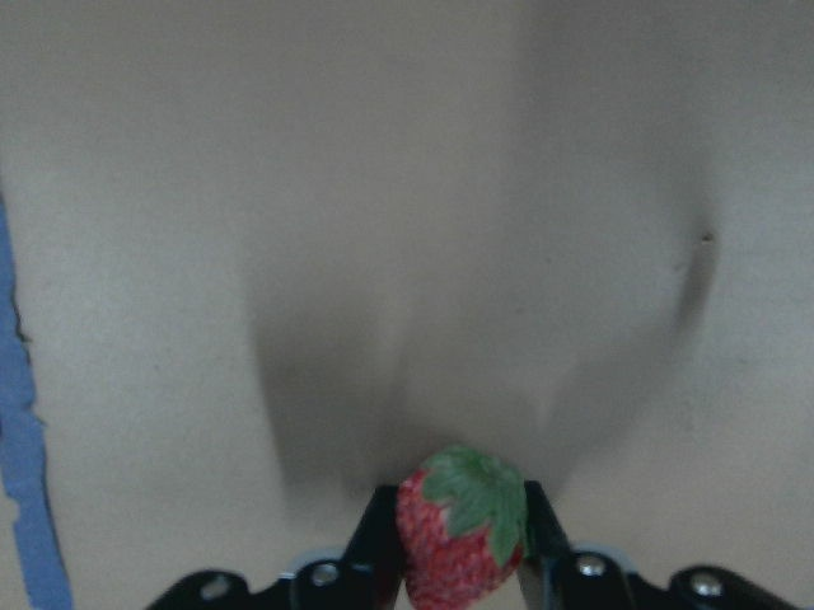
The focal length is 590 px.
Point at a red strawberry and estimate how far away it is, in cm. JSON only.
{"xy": [462, 505], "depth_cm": 12.7}
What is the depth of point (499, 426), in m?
0.145
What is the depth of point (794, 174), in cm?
13.3
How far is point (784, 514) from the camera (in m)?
0.175
